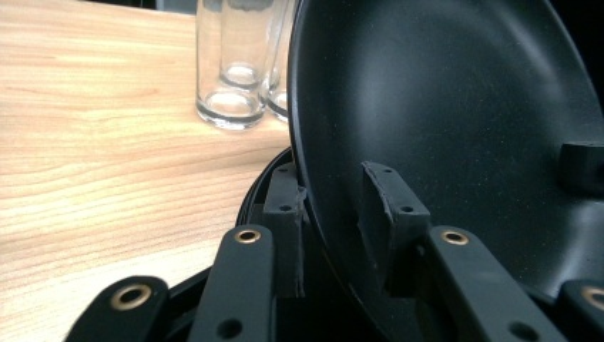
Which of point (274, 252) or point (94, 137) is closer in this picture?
point (274, 252)

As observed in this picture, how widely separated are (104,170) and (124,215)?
4.0cm

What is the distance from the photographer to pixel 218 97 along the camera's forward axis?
23.2 cm

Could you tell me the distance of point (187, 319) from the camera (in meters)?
0.060

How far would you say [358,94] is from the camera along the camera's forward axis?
13.4cm

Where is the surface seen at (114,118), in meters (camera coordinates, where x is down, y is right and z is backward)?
(-0.039, -0.138, -0.224)

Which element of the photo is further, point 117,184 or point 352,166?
point 117,184

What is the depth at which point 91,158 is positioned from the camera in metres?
0.189

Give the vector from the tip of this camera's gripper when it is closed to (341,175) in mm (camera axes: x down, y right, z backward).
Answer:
(-6, 5, -1)

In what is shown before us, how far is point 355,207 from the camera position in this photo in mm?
116

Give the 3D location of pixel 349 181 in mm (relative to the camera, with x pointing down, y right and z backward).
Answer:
(4, 18, -118)

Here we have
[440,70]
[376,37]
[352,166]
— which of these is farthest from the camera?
[440,70]

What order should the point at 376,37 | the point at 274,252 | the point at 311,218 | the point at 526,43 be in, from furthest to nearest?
the point at 526,43
the point at 376,37
the point at 311,218
the point at 274,252

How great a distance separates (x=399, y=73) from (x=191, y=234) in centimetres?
13.6

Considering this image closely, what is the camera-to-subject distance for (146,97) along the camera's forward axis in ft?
0.841

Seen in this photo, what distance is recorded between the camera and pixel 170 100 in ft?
0.859

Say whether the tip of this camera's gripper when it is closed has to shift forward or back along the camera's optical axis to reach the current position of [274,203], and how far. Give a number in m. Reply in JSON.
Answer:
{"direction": "back", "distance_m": 0.033}

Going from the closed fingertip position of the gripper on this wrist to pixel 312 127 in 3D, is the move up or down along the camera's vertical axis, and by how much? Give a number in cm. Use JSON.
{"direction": "up", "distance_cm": 2.2}

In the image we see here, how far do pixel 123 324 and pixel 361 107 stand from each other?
0.375 ft

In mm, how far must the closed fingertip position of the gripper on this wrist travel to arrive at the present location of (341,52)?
58

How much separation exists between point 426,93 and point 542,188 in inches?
3.60

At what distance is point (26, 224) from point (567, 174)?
0.938ft

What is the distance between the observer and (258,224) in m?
0.080

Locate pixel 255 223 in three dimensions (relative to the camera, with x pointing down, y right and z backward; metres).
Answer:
(0.013, -0.012, -0.081)

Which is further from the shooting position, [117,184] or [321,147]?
[117,184]

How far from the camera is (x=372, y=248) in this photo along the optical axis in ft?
0.294

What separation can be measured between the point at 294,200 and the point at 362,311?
1.64 inches
